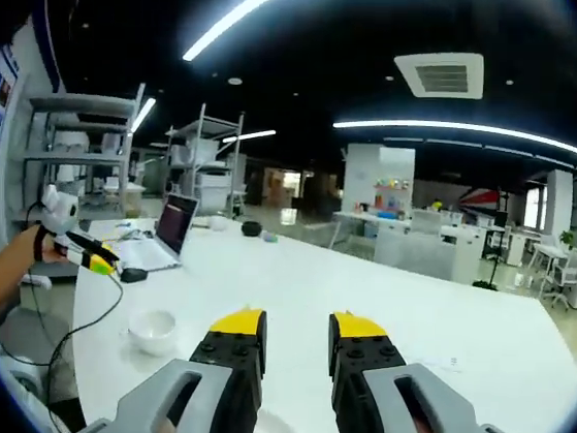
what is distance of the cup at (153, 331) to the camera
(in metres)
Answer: 0.35 metres from the camera.
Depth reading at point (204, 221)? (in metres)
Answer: I'd say 1.63 metres.
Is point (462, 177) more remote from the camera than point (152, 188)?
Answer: Nope
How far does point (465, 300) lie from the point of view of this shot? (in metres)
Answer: About 0.57 metres.
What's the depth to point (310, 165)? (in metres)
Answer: I'd say 5.53 metres.
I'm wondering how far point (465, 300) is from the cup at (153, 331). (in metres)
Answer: Approximately 0.97 metres.
